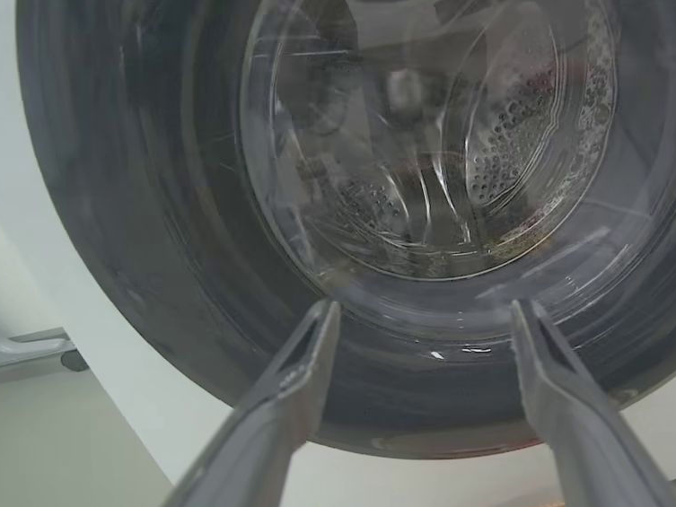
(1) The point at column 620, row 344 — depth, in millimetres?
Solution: 314
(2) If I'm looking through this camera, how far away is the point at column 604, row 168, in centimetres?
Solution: 30.4
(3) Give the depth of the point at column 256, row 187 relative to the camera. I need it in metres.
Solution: 0.278
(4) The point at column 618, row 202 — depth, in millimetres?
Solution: 307
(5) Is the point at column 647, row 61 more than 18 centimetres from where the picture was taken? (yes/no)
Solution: yes
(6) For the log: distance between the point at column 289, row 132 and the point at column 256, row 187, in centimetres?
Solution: 3.8
